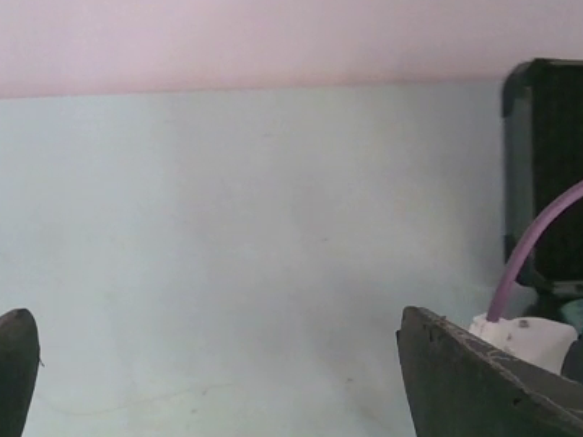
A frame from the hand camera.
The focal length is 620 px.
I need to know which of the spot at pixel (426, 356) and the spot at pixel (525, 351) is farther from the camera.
the spot at pixel (525, 351)

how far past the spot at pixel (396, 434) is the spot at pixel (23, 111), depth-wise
approximately 0.161 m

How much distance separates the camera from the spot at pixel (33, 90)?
approximately 0.703 m

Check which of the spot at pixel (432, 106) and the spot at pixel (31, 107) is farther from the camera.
the spot at pixel (432, 106)

